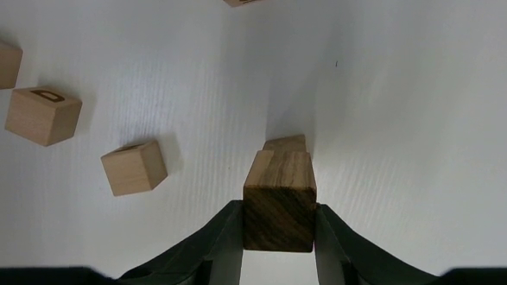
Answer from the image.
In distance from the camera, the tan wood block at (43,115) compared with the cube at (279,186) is farther.
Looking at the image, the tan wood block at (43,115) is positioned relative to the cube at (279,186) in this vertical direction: up.
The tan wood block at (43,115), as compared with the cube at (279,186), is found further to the left in the image.
